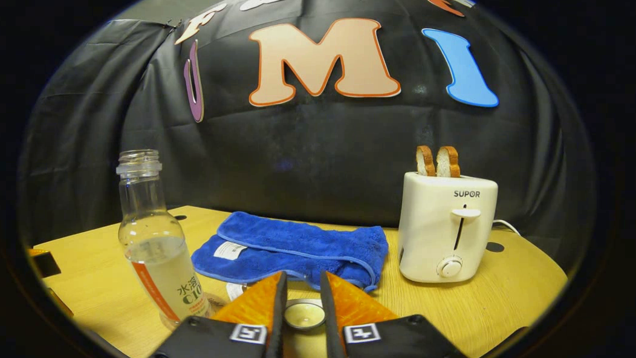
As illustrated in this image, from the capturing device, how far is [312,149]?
458 mm

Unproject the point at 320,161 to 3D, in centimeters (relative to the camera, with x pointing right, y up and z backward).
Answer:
(0.7, 4.9, -46.0)

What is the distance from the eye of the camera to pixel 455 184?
0.187 meters

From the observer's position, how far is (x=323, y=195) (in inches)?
18.95

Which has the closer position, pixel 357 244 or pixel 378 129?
pixel 357 244

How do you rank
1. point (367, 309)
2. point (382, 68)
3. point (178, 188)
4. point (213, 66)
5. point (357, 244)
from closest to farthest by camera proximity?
point (367, 309), point (357, 244), point (382, 68), point (213, 66), point (178, 188)

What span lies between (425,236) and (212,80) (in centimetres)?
70.5

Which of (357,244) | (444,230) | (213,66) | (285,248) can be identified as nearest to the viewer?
(444,230)

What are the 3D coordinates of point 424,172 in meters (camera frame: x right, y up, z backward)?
(0.178, 0.014, -0.285)

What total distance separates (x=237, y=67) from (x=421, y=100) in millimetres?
513

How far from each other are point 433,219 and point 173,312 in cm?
30.8

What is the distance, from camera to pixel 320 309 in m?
0.097

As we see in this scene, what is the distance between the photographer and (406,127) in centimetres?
39.0

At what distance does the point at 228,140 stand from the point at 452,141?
593mm

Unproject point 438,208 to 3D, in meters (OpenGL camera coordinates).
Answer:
(0.148, -0.038, -0.201)

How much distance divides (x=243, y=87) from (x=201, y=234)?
0.467 m

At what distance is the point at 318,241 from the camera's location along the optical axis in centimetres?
30.8

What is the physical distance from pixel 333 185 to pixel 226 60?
0.558 meters

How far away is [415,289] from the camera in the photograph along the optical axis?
0.206 metres

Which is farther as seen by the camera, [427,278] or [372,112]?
[372,112]

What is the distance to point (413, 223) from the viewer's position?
0.759 feet

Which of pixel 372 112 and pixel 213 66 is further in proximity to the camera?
pixel 213 66

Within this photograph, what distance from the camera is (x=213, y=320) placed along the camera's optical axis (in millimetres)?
54
